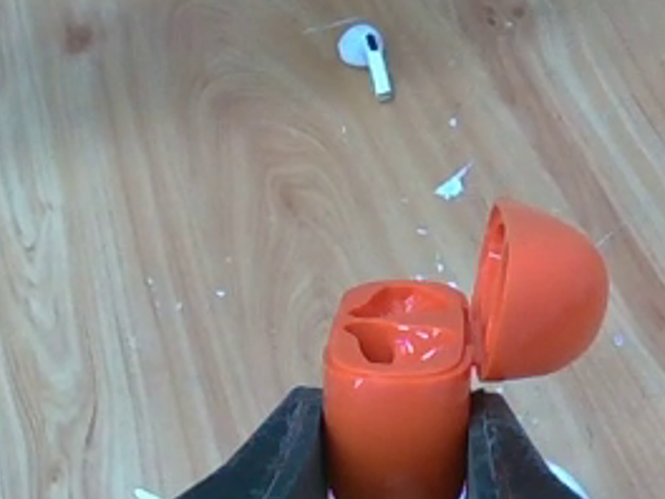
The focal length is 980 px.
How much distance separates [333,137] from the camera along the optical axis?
36.0 cm

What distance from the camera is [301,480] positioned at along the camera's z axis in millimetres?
110

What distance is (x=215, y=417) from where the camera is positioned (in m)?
0.309

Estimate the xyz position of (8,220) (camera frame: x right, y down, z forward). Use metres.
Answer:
(-0.116, -0.010, 0.369)

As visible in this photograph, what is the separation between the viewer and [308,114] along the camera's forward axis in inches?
14.52

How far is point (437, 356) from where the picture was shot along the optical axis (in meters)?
0.129

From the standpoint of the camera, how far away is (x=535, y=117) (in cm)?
34.8

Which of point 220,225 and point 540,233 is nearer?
point 540,233

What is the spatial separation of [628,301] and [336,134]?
12.3cm

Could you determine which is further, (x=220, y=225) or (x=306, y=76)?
(x=306, y=76)

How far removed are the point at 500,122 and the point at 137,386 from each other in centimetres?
15.4

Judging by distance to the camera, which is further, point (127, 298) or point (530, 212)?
point (127, 298)

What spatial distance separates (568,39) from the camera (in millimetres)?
365

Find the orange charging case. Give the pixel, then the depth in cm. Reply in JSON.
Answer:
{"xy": [399, 366], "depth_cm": 12.7}

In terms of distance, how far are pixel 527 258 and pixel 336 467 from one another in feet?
0.124

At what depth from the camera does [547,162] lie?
33.6cm

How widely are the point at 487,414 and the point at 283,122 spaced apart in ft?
0.820

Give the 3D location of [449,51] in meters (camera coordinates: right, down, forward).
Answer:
(0.045, -0.075, 0.372)
